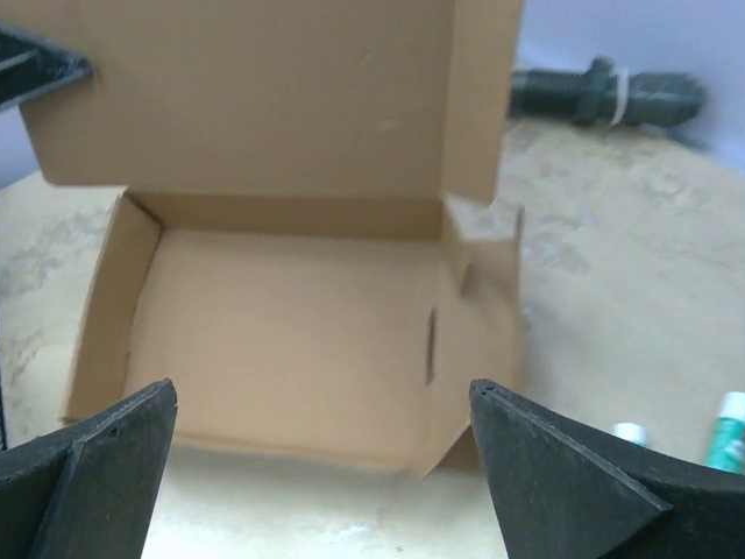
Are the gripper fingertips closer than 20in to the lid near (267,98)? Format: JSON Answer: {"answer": true}
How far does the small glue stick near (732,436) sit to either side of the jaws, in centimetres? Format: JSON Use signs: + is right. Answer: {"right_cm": 26}
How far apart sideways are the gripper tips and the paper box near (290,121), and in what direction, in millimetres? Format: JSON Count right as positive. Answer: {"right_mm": -25}
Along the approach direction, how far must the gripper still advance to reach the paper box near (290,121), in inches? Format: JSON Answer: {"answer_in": 10}
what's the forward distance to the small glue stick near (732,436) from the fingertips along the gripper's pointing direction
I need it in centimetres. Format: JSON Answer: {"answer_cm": 7}
